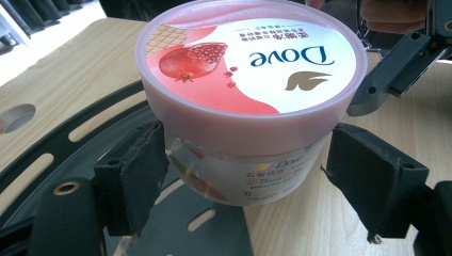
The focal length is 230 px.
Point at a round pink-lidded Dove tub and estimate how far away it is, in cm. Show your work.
Position in the image: (253, 65)
Edge pixels: (149, 102), (349, 102)
Span in the image = 349 − 149 = 200 px
True span ≈ 6.7 cm
Depth = focal length × true span / span in the image = 230 × 6.7 / 200 = 7.7 cm
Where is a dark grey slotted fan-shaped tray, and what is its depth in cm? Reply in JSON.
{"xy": [216, 237], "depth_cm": 17.8}
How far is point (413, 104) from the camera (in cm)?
24.4
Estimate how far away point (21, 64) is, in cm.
151.9
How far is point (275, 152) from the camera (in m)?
0.073
